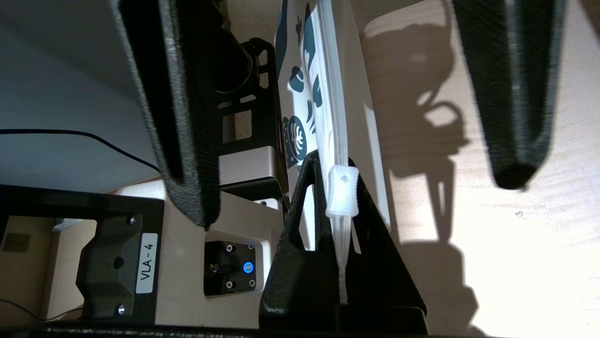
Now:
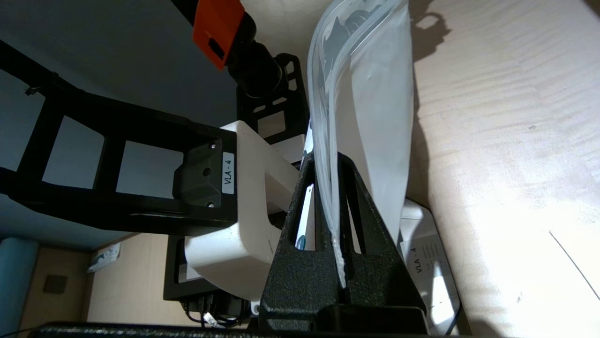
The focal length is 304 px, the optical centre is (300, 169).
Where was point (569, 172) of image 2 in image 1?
[550, 278]
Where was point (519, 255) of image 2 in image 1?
out of view
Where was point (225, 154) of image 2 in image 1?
[145, 235]
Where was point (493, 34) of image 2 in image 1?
hidden
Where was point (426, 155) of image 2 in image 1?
[396, 220]
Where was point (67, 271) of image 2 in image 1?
[29, 229]
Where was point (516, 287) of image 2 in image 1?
out of view
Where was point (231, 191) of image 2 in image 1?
[149, 289]
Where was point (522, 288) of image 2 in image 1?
out of view
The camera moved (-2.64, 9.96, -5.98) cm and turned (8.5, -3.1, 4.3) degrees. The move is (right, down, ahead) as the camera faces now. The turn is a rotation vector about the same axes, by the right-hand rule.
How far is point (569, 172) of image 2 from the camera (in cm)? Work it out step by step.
Match in image 1: (550, 278)
Lens distortion: small
With the camera's turn undone = (550, 278) rotated by (-8.5, 3.1, -4.3) degrees = (607, 317)
Parallax in y = 317 - 172 = 145 px
Pixels from centre = 317 - 169 = 148 px
Depth = (focal length · move down - pixels from centre · move ahead) / parallax = (304 · 9.96 - 148 · (-5.98)) / 145 = (3027.84 - (-885.04)) / 145 = 3912.88 / 145 = 27.0 cm
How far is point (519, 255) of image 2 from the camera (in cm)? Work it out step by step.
Match in image 1: out of view, so can't triangulate
Depth ≈ 26.0 cm
